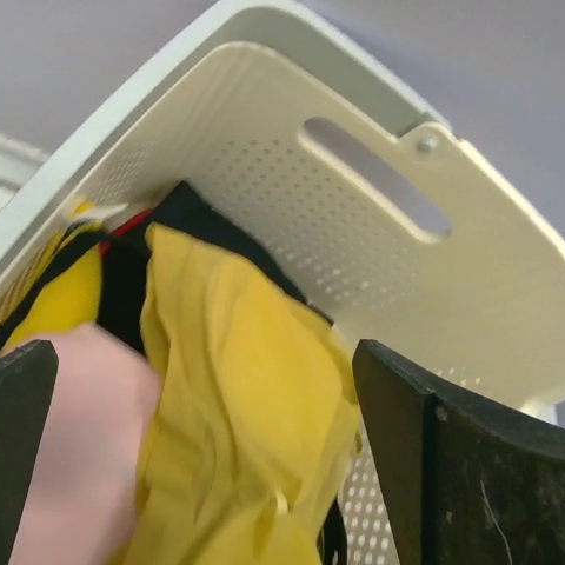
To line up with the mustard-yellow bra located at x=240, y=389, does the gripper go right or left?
right

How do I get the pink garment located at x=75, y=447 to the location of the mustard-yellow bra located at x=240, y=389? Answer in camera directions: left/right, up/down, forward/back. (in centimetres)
right 6.2, up 1.6, forward 3.2

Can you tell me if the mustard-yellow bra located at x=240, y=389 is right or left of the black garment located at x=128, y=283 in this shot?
right

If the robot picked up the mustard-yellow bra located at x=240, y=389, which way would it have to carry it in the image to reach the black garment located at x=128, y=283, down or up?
up

